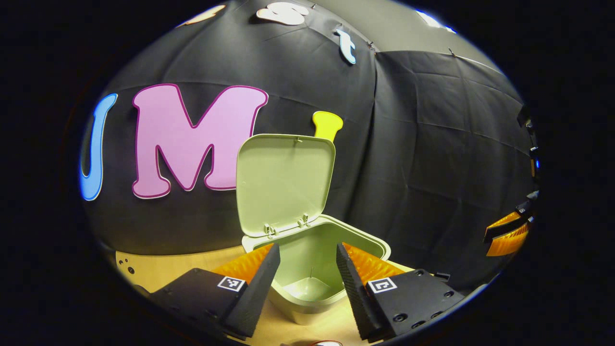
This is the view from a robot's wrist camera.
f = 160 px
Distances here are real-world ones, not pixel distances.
So how far is pixel (x=407, y=98) from pixel (x=214, y=171)?
=> 0.88 m.
So how far is pixel (x=266, y=224) from pixel (x=262, y=155)?
=> 0.14 m.
So how far is pixel (x=340, y=145) from pixel (x=430, y=144)?
=> 0.43 m.
I'd like the distance from the camera to pixel (x=354, y=203).
=> 0.82 m.
Tell me how far into the scene pixel (x=262, y=155) sits, measured from the camera.
=> 0.22 m.
Estimate the distance from the camera to pixel (x=340, y=145).
=> 0.61 m.
